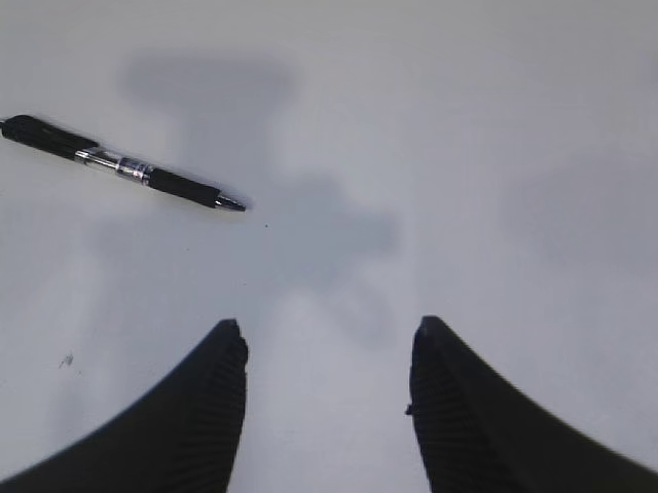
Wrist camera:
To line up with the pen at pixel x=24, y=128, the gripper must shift left.
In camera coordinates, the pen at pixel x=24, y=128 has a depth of 11.0 in.
